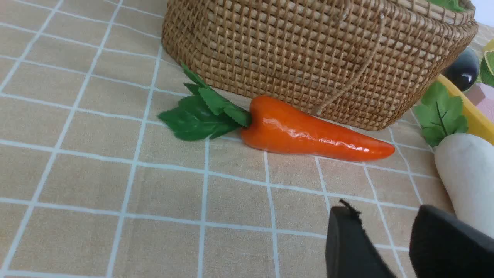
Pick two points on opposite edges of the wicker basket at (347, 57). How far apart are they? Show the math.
Real size ~ 22.2 cm
Edge pixels: (187, 65), (448, 65)
Apparent size = 448 - 187 = 261 px
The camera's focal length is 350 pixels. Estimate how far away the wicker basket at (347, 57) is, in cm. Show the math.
Distance = focal length * real size / apparent size = 350 * 22.2 / 261 = 29.8 cm
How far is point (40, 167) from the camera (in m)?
0.203
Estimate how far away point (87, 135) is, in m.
0.230
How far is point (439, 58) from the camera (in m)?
0.282
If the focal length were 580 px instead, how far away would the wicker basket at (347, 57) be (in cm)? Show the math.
Distance = focal length * real size / apparent size = 580 * 22.2 / 261 = 49.3 cm
